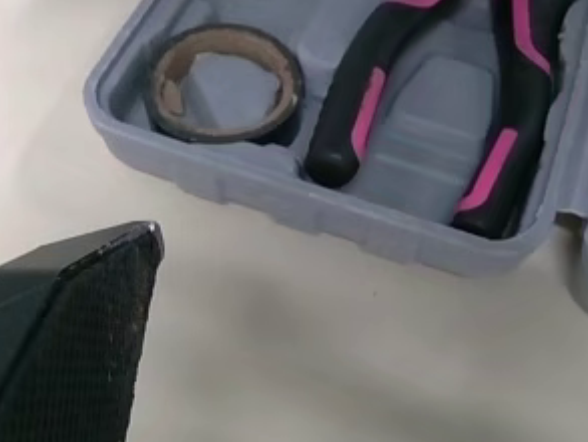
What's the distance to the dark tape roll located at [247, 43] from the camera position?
approx. 0.219 m

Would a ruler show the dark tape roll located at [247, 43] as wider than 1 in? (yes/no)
yes

